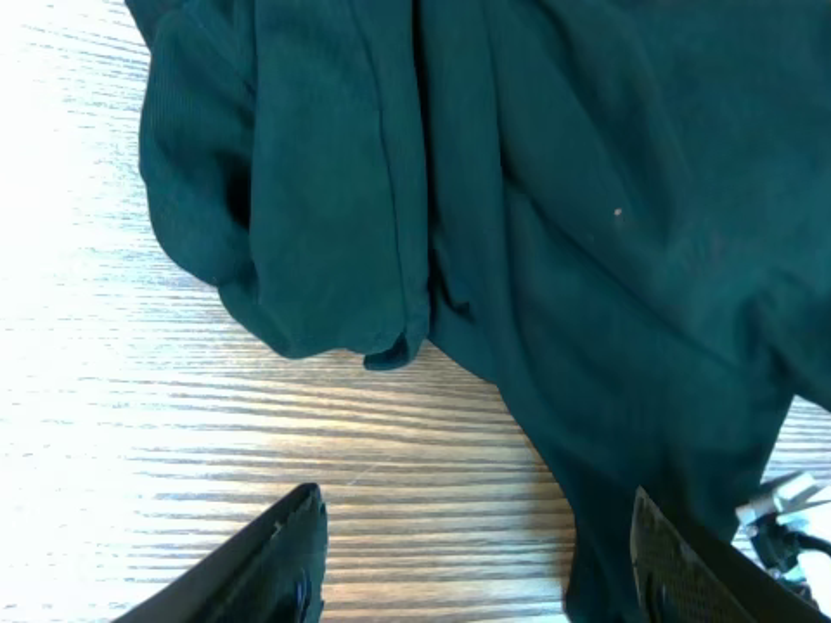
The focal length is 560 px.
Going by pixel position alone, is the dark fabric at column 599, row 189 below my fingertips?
no
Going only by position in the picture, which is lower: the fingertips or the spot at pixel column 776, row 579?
the spot at pixel column 776, row 579
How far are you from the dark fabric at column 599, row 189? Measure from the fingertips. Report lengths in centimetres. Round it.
16 centimeters
